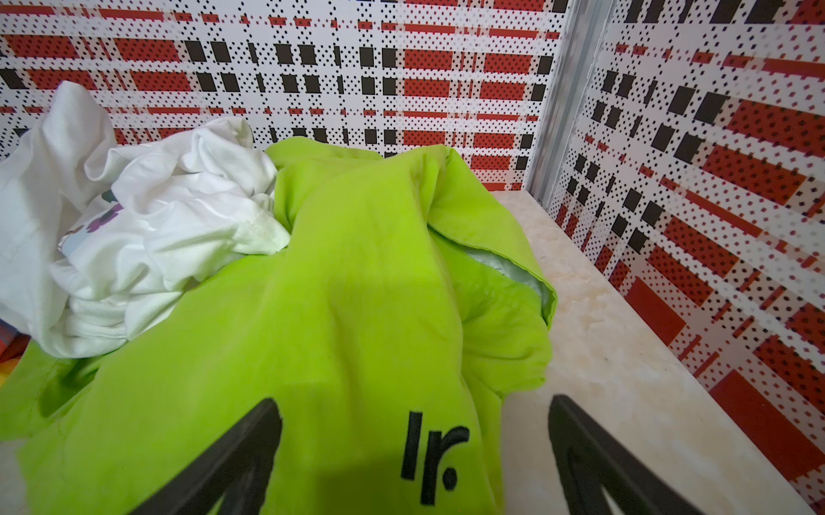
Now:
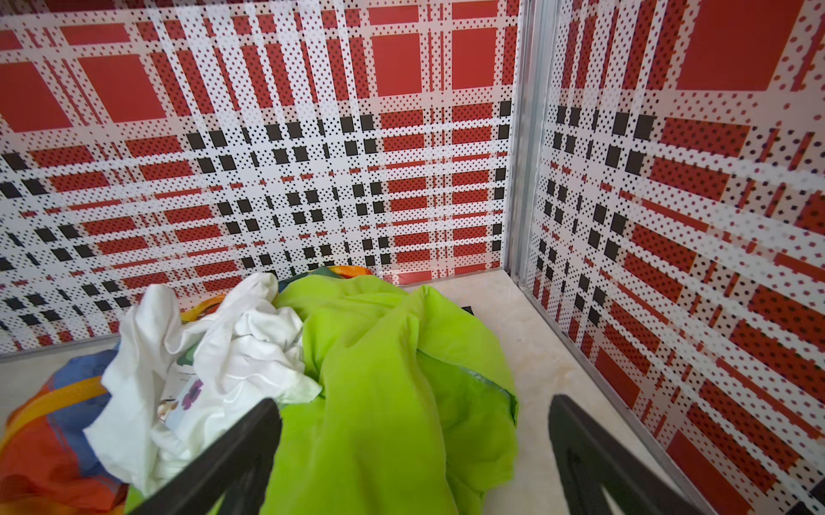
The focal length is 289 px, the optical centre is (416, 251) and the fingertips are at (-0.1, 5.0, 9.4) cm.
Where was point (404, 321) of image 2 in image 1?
[419, 157]
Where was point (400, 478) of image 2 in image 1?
[394, 346]
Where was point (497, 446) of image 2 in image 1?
[525, 345]
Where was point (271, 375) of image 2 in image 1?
[220, 205]
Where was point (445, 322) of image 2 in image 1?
[466, 199]
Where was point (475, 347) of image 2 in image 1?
[502, 232]
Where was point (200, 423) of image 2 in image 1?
[108, 252]
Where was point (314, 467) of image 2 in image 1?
[265, 309]
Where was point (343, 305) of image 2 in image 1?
[333, 161]
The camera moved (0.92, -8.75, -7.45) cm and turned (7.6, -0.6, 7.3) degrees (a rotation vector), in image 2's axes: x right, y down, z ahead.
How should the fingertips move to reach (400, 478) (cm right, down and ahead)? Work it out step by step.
Match in image 1: (394, 346)
Lens distortion: small, but non-square pixels can throw off triangulation
Estimated depth ≈ 19.9 cm
Right of the camera ≈ -1.1 cm
Down from the camera ≈ 14.7 cm
From the fingertips = (right, down, depth) - fingertips = (-1.1, 14.7, 19.9) - (-0.1, 5.0, 9.4) = (-1.0, 9.7, 10.5) cm
Is that point where the fingertips would close? no
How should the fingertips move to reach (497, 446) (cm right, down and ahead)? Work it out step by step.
Match in image 1: (525, 345)
Lens distortion: small, but non-square pixels can throw off triangulation
Estimated depth ≈ 24.8 cm
Right of the camera ≈ 7.0 cm
Down from the camera ≈ 15.8 cm
From the fingertips = (right, down, depth) - fingertips = (7.0, 15.8, 24.8) - (-0.1, 5.0, 9.4) = (7.1, 10.8, 15.4) cm
Is that point where the fingertips would close? no
